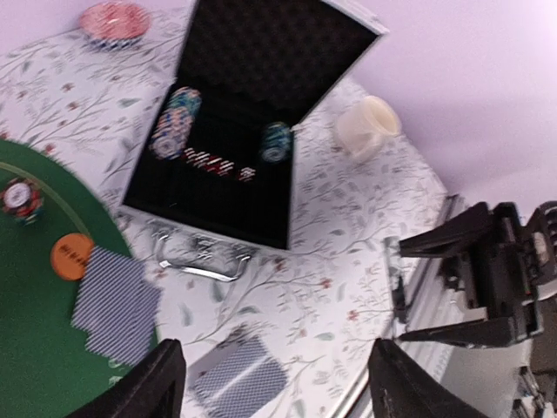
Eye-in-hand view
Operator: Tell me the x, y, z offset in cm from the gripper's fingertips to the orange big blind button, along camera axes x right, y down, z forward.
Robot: (-21.1, -0.3, 15.9)
